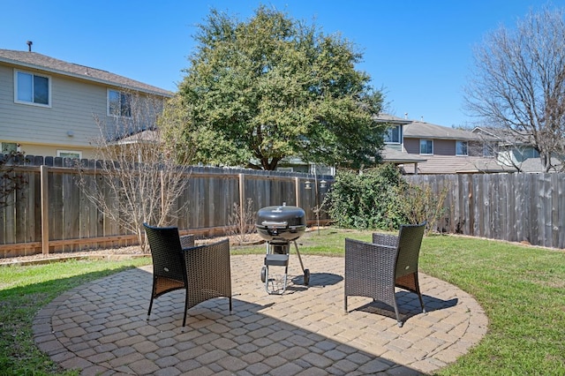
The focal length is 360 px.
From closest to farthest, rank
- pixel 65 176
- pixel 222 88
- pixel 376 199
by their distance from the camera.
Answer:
pixel 65 176, pixel 376 199, pixel 222 88

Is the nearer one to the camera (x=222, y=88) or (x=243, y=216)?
(x=243, y=216)

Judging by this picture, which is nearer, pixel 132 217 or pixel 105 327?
pixel 105 327

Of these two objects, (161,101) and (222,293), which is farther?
(161,101)

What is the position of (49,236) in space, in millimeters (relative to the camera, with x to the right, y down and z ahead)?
(-4395, 926, 6793)

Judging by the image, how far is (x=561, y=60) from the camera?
1406cm

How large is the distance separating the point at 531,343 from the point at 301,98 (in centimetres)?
1228

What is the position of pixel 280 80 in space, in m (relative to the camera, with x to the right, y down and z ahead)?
(-0.09, -4.22, 14.14)

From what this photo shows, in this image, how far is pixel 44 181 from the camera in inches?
264

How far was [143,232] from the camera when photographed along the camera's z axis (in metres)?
7.80

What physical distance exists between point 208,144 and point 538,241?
1109 centimetres

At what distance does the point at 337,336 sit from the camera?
3.36 meters

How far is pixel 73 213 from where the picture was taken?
23.3 feet

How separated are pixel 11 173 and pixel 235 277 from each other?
180 inches

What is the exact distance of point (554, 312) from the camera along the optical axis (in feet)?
12.9

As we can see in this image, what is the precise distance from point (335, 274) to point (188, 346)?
119 inches

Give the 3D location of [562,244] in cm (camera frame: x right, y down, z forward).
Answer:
(612, 124, 786)

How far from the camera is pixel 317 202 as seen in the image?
1218 centimetres

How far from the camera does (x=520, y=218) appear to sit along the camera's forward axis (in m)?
8.63

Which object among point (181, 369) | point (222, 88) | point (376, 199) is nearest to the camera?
point (181, 369)

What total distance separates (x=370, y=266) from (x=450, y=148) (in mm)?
25221

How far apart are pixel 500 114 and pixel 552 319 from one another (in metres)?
15.0

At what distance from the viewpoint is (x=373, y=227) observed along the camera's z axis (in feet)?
36.9
